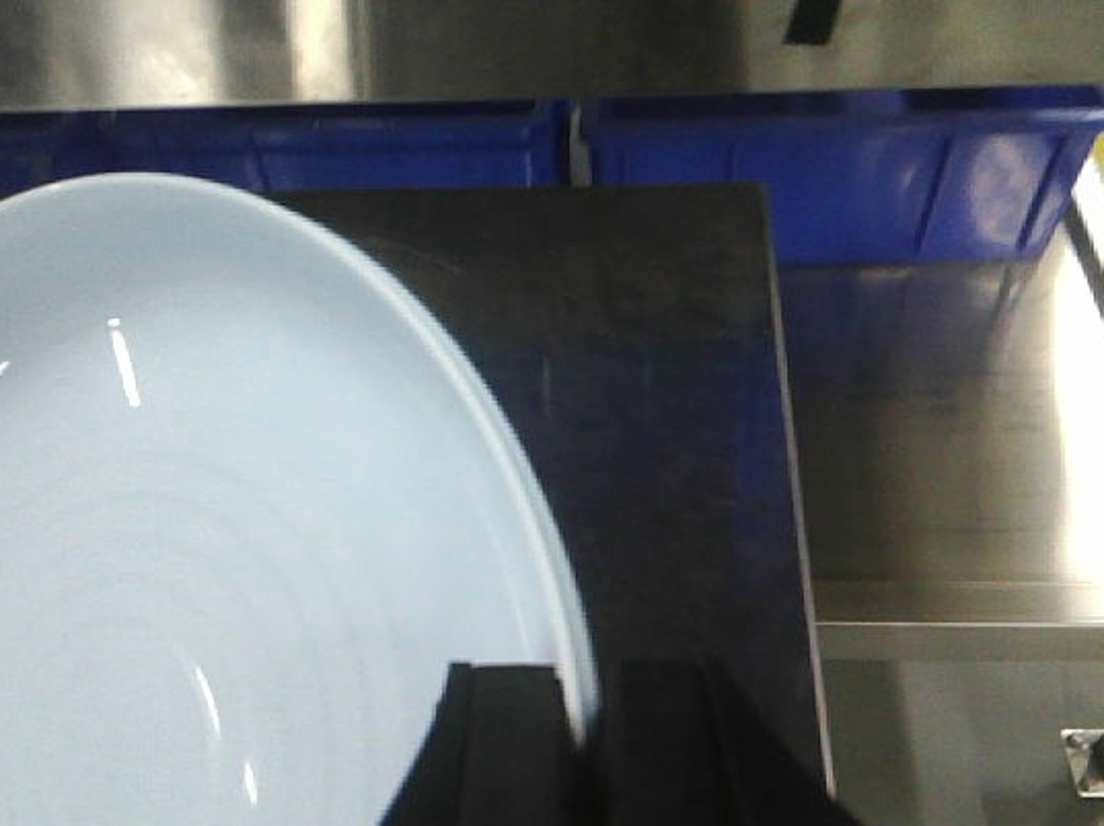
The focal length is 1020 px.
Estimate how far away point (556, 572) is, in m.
0.12
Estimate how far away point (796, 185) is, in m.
1.00
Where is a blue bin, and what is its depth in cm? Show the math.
Location: (424, 144)
Edges: (114, 151), (566, 143)
Apparent size = sqrt((566 - 114)^2 + (151 - 143)^2) = 452 px
True size: about 40.2 cm
Depth = focal length * true size / apparent size = 1020 * 40.2 / 452 = 90.7 cm
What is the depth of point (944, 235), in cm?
105.6
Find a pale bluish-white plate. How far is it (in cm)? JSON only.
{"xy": [233, 502], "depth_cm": 16.6}
